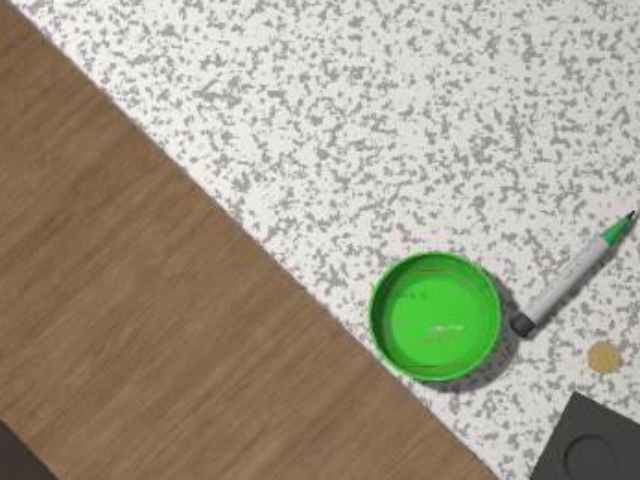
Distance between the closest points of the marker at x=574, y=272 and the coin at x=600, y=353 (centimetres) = 3.8 centimeters
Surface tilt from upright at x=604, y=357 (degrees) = 90°
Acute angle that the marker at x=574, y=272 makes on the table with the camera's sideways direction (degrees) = 44°
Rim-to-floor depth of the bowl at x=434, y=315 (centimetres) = 2.1 centimeters
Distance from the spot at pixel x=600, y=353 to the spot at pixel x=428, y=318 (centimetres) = 12.3 centimeters
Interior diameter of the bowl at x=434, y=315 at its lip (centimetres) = 8.7 centimeters
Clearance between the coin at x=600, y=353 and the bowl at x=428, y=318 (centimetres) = 6.8 centimeters
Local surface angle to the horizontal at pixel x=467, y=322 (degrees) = 1°
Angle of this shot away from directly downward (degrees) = 16°
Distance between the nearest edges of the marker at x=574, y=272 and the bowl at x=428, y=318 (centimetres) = 1.3 centimeters
